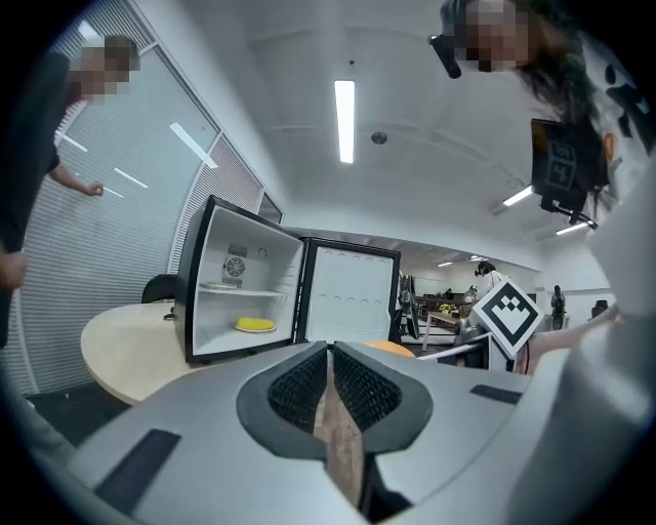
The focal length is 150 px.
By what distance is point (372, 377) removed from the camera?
0.215ft

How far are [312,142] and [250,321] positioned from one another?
2.993 m

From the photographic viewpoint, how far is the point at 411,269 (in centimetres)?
413.9

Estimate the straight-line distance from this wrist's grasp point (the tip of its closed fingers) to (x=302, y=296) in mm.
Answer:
508

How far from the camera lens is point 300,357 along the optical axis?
8.2 centimetres

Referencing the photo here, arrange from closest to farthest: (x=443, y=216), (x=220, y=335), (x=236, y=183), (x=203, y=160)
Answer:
(x=220, y=335) < (x=203, y=160) < (x=236, y=183) < (x=443, y=216)

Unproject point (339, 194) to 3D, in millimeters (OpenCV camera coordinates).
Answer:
(215, -1396, 2968)

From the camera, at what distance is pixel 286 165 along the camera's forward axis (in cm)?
274.3

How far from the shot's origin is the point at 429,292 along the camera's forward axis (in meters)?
4.041

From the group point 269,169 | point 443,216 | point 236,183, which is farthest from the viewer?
point 443,216

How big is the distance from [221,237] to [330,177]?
3038 mm

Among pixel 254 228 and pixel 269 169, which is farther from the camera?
pixel 269 169

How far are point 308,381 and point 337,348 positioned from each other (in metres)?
0.029

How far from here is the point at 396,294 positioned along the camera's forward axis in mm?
627

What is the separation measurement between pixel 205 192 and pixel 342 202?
7.717 ft

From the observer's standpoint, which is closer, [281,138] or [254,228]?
[254,228]

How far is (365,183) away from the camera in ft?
9.562

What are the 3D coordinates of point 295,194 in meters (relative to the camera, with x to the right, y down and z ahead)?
(-0.709, -1.466, 3.085)

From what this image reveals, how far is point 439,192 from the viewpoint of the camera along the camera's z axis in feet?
8.972

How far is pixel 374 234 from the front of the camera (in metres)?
2.830

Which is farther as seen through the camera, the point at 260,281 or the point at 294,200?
the point at 294,200

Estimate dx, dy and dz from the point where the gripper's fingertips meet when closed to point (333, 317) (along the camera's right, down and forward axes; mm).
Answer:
(10, 164, 490)

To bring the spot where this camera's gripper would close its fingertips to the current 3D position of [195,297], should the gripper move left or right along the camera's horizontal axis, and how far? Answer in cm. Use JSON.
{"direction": "left", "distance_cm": 34.8}

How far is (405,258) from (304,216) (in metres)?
3.008

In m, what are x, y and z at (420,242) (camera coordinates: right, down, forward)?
(1.776, -0.403, 2.735)

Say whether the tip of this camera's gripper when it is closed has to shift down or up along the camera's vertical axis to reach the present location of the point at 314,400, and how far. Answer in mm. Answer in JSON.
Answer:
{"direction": "down", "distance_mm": 36}

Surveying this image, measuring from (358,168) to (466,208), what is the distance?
256.7 centimetres
